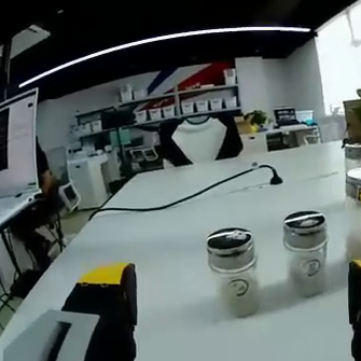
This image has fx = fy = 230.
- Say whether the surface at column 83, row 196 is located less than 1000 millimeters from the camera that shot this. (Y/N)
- N.
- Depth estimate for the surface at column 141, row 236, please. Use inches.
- Roughly 18 inches.
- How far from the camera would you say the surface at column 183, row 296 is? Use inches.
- Roughly 10 inches.
